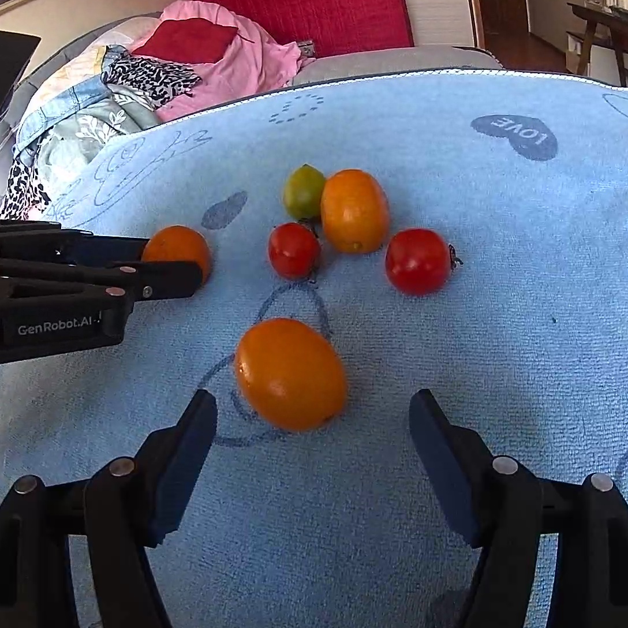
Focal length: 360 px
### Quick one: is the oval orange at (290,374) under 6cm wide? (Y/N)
Y.

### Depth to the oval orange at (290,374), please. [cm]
11cm, roughly.

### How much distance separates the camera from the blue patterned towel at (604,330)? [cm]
Its depth is about 11cm.

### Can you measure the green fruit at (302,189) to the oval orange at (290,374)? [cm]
Straight line: 11cm.

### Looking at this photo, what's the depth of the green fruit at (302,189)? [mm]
Close to 179mm.

